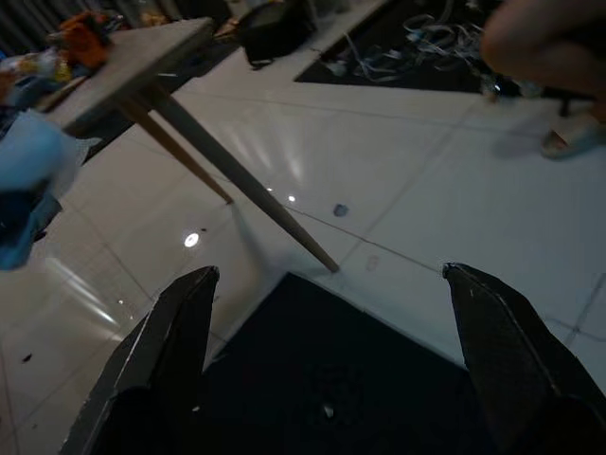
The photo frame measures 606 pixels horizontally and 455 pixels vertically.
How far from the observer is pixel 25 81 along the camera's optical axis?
826 millimetres

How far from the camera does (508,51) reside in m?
0.90

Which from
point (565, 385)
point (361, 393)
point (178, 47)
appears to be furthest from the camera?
point (361, 393)

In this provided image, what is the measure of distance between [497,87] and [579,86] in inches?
13.46

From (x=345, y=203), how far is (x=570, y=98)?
0.75 meters

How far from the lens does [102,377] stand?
2.77 inches

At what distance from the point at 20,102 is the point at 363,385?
37.31 inches

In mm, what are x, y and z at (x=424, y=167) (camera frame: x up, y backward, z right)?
(170, -1235, 386)

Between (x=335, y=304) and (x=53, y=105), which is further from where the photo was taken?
(x=335, y=304)

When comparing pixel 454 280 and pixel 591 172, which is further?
pixel 591 172

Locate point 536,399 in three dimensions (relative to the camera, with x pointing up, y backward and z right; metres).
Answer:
(-0.031, -0.068, 0.041)

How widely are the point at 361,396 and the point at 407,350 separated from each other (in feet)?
0.47

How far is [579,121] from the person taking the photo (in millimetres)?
1037

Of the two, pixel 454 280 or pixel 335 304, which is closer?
pixel 454 280

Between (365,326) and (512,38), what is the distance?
751 millimetres

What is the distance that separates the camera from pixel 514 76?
95.6 centimetres

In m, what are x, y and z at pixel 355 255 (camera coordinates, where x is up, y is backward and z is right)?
(-0.099, -1.104, 0.148)

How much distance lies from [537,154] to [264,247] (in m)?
0.86

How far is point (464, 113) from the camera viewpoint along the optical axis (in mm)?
1337

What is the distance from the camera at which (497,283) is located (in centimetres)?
9.4

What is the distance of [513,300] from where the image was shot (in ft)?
0.28

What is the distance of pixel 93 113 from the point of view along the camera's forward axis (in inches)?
24.15

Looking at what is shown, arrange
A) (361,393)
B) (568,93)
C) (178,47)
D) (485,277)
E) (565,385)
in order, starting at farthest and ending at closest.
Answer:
(568,93) → (361,393) → (178,47) → (485,277) → (565,385)
